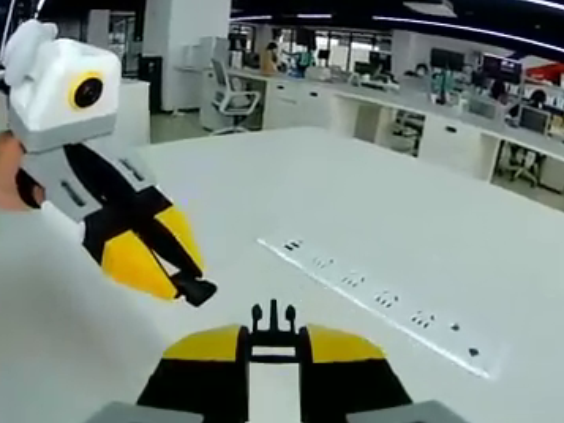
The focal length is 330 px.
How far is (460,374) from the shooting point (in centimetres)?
22.3

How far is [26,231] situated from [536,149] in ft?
7.603

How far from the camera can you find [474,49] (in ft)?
13.944

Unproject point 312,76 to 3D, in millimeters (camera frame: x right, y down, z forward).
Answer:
(348, -1531, 3551)

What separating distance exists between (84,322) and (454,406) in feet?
1.005

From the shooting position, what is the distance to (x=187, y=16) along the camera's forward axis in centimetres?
405.3

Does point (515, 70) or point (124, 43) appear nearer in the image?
point (515, 70)

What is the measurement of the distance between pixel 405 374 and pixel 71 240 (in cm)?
37.8

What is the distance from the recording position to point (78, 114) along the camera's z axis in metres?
0.189

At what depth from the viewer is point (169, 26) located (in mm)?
3962

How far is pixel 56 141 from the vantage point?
0.188 metres

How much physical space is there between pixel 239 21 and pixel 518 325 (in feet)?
19.198

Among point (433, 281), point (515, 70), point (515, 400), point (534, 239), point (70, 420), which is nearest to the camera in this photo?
point (70, 420)

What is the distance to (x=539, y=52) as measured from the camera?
3845 mm

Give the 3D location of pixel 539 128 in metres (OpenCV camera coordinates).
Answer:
(2.855, -0.838, 2.770)

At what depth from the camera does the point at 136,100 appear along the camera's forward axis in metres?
1.864

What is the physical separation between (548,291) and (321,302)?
0.307m

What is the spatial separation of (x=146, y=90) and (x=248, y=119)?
1593 millimetres

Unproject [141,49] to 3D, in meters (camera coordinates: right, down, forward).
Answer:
(-2.322, -2.632, 4.648)

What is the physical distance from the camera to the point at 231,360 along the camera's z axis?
90mm

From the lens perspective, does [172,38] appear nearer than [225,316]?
No

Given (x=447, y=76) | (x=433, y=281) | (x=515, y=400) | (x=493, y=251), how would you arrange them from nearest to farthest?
(x=515, y=400) < (x=433, y=281) < (x=493, y=251) < (x=447, y=76)

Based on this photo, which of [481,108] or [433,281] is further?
[481,108]
